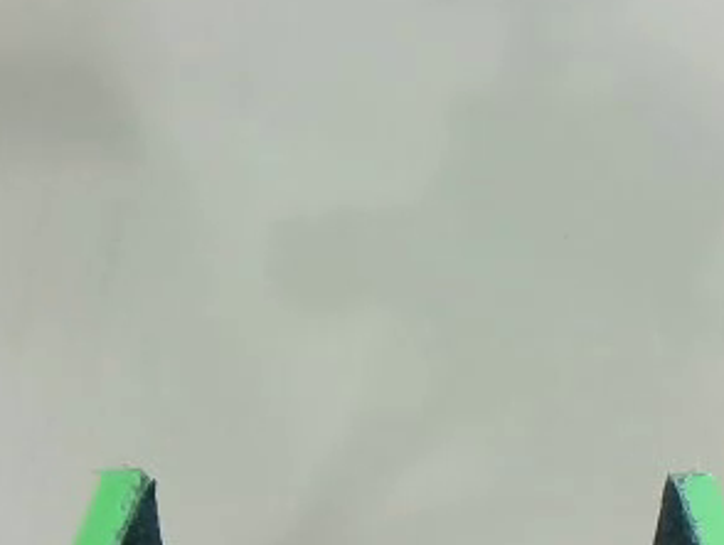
how far is pixel [658, 311] from pixel [345, 72] in real life
In m, please. Just the number.
Answer:
0.161
Tell me how far into the scene pixel [345, 72] sits, measured from the camera. In m, please. Just the number.
Answer:
0.339
Give me the depth of pixel [405, 119]. In m, please. Just the number.
Answer:
0.342
Can you tell how far pixel [60, 176] is from the camera, in m? Just the number.
Answer:
0.317
Give me the range from the camera to pixel [227, 450]. In m, please. Just the number.
Answer:
0.320
